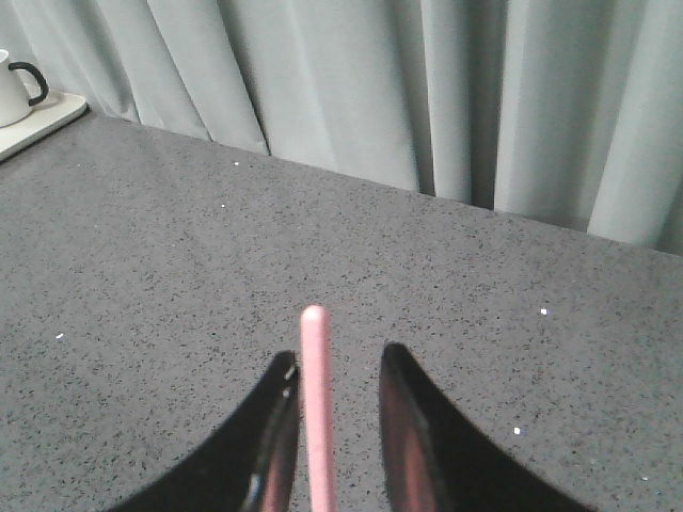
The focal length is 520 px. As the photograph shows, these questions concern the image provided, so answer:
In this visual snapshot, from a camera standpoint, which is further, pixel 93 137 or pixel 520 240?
pixel 93 137

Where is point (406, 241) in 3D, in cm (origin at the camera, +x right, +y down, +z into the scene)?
(6.2, -0.2, 48.2)

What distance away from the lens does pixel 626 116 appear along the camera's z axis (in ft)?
1.278

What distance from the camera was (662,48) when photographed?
13.57 inches

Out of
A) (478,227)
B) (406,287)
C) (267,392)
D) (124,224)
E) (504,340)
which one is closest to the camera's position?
(267,392)

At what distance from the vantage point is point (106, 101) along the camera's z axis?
2.455 ft

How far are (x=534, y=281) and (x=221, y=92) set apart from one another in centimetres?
38.6

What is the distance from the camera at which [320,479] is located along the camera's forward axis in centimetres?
14.0

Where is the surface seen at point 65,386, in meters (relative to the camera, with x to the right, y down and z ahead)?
(-0.212, 0.111, 0.413)

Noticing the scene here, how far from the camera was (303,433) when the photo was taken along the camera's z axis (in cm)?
34.1

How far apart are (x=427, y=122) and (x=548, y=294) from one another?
19.4 cm

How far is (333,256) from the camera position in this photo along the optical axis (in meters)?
0.481

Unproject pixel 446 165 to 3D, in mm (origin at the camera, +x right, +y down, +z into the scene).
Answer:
(105, -75, 507)

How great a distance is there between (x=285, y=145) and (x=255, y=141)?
0.040 meters

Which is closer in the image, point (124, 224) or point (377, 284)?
point (377, 284)

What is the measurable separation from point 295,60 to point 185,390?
1.068ft

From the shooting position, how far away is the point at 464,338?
0.393 metres

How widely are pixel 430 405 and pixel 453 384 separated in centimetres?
29.6

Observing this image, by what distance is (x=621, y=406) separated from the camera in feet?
1.106

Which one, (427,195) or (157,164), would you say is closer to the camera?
(427,195)

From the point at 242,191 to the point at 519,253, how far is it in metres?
0.297

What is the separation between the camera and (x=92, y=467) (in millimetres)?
358

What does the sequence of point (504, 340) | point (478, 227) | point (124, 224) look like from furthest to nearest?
1. point (124, 224)
2. point (478, 227)
3. point (504, 340)
